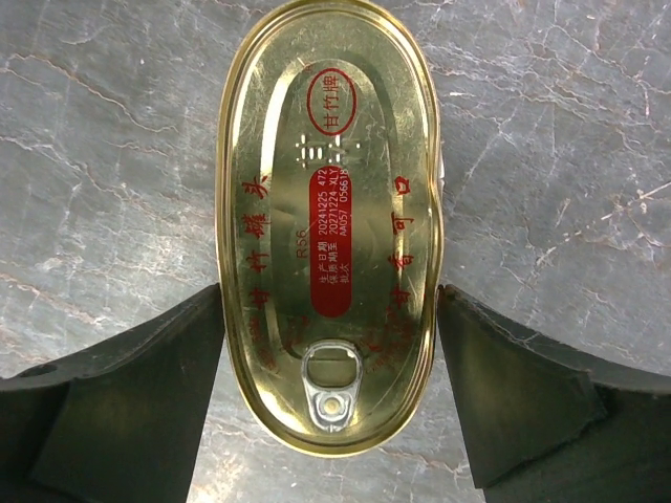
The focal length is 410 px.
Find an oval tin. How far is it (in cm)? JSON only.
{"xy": [329, 220], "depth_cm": 13.3}
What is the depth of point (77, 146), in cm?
16.9
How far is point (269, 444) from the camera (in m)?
0.191
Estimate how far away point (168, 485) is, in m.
0.098
